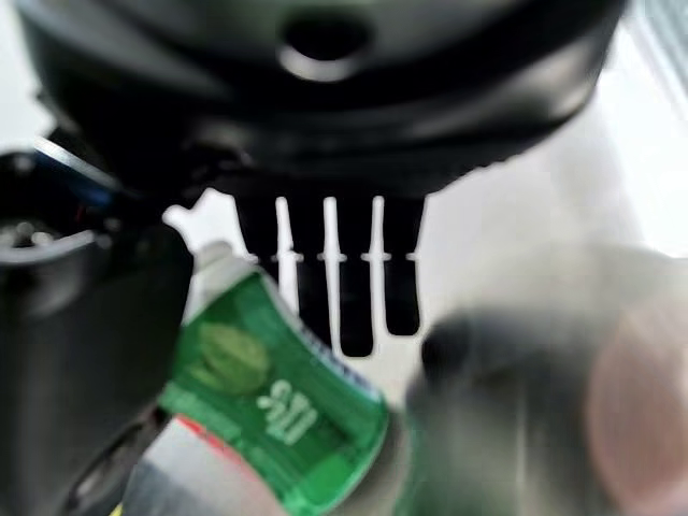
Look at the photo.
Query: What's the distance between the spot at x=401, y=407 and the spot at x=441, y=464 (cm)? Just the number.
Result: 2.3
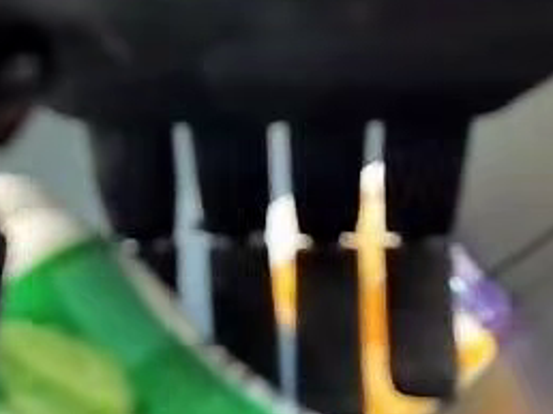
Query: What's the distance between the spot at x=442, y=91 and the spot at x=110, y=112 (cm)? Just the number.
Result: 3.9
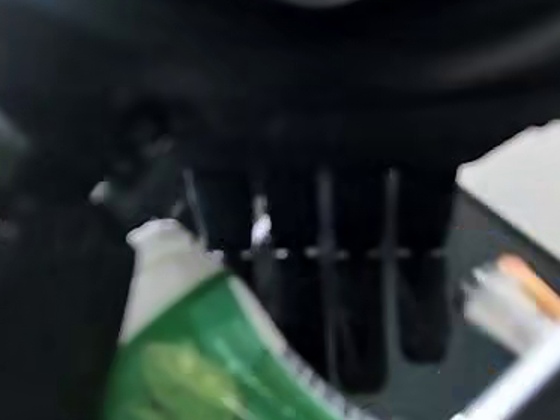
Query: What's the distance between the spot at x=398, y=126 and the spot at x=400, y=144 (cm)? Just the number.
Result: 0.5
